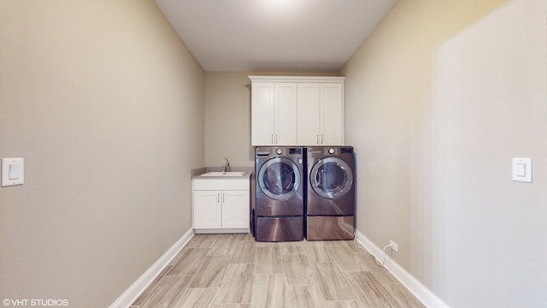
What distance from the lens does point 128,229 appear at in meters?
1.65

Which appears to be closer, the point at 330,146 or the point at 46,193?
the point at 46,193

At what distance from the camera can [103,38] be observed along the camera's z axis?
4.54 feet

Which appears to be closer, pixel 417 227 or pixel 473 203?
pixel 473 203

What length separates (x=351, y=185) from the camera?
2.93m

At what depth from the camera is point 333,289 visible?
6.06ft

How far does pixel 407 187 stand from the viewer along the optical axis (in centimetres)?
190

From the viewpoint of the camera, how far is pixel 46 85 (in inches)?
40.2

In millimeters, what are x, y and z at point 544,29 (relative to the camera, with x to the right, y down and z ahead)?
(1205, -554, 978)

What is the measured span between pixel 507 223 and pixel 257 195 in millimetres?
2310

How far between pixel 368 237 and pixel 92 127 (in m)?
2.81

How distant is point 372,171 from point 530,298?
1.57 meters

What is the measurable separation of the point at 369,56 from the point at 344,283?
2.45 meters

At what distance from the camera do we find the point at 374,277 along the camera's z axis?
6.67ft

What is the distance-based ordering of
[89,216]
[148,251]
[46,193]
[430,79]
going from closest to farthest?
1. [46,193]
2. [89,216]
3. [430,79]
4. [148,251]

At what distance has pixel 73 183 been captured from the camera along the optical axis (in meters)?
1.17

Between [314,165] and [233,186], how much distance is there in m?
1.18

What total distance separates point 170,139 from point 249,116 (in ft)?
5.42

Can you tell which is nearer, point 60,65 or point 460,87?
point 60,65

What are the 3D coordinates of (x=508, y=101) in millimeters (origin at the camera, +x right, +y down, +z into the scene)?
(1184, -265, 1107)

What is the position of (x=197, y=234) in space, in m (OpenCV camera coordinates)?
(-1.08, 1.16, 3.14)

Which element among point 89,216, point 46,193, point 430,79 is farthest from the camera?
point 430,79

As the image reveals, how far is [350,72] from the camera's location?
318 cm
